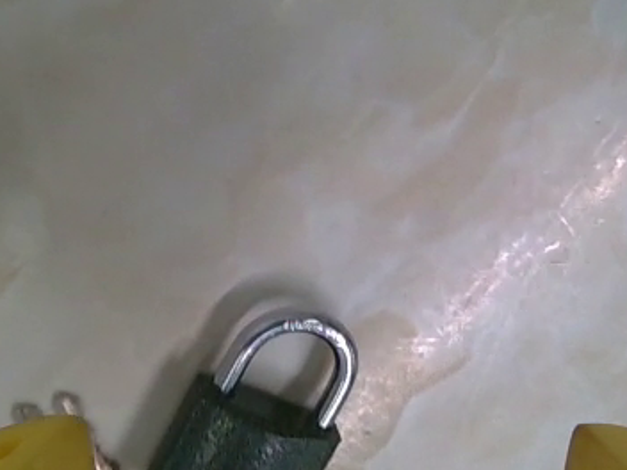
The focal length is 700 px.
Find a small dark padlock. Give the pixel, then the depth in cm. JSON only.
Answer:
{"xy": [244, 454], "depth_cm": 13.7}

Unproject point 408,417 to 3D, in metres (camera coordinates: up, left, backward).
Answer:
(-0.040, -0.021, -0.157)

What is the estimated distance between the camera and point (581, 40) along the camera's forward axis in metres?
0.136

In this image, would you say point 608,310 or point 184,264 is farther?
point 608,310

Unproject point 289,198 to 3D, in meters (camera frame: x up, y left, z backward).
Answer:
(0.007, 0.005, -0.137)

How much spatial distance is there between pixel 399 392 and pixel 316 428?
21 millimetres

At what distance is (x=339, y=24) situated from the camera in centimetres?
12.8

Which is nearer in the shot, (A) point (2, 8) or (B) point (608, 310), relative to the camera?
(A) point (2, 8)

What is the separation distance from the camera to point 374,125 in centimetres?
13.5

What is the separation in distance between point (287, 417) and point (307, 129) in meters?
0.059

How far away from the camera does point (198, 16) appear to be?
0.404 ft

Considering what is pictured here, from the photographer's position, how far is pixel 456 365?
0.155 m

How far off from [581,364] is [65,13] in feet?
0.430

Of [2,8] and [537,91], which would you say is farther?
[537,91]

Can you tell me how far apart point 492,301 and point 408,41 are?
0.192 ft

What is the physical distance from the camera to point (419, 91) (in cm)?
13.4

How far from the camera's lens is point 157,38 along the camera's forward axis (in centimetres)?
12.3

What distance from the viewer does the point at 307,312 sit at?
0.144 meters
